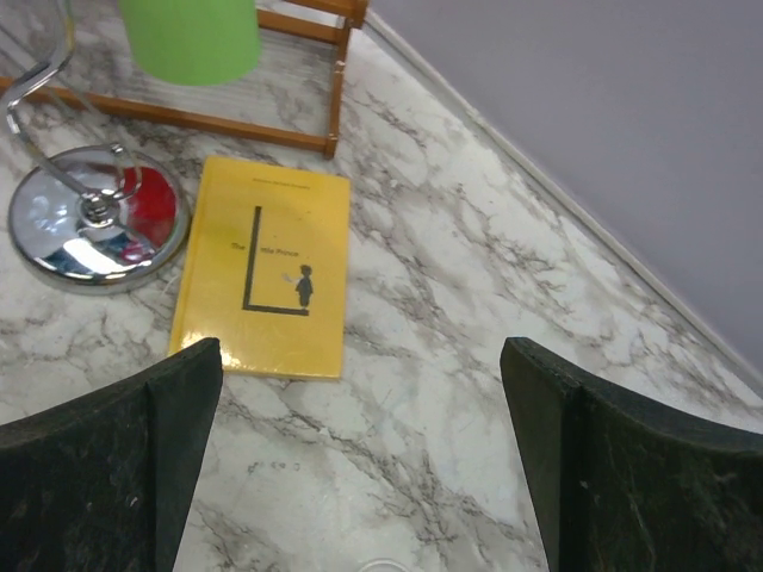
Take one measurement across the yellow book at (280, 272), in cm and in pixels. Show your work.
Real size ≈ 14.6 cm
Opposite edges: (187, 256), (344, 284)
Size in pixels = √((344 - 187)² + (284 - 256)²) = 159 px
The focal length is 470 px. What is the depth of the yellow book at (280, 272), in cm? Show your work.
Depth = focal length · real size / size in pixels = 470 · 14.6 / 159 = 43.2 cm
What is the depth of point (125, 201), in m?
0.420
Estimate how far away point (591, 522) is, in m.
0.089
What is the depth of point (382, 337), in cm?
46.1
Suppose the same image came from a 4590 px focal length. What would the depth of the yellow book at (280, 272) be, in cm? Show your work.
Depth = focal length · real size / size in pixels = 4590 · 14.6 / 159 = 421.5 cm
